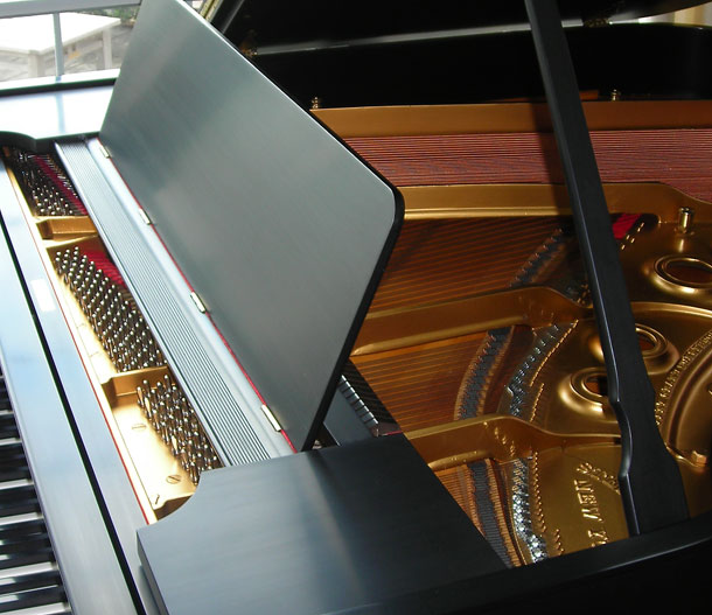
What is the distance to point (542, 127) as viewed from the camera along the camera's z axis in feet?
9.18

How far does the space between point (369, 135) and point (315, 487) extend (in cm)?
146

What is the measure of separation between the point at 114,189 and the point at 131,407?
28.1 inches

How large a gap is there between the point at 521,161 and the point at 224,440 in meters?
1.36

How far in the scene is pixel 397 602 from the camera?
1.19 metres

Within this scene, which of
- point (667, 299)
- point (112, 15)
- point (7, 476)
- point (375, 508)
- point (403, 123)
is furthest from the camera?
point (112, 15)

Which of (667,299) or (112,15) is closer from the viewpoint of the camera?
(667,299)

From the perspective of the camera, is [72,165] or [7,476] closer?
[7,476]

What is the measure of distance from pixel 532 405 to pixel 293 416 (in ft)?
1.90

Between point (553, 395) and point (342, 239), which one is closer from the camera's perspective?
point (342, 239)

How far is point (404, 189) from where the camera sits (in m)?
2.38

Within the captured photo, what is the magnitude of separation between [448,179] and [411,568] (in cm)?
138

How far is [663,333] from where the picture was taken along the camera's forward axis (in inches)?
86.2

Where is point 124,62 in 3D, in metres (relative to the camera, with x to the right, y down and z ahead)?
(-0.56, -0.59, 2.48)

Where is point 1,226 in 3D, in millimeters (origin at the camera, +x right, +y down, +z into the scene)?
(-771, -175, 2247)

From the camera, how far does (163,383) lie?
1747 mm

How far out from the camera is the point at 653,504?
4.46ft

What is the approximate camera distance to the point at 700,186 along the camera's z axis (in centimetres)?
272

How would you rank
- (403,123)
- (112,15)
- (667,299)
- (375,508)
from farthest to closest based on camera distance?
1. (112,15)
2. (403,123)
3. (667,299)
4. (375,508)

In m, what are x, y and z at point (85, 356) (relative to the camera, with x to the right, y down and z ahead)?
(-0.47, 0.09, 1.81)

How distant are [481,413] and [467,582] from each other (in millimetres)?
665

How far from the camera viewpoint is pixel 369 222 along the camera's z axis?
4.75ft

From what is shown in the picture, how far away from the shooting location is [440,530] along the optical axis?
133 cm
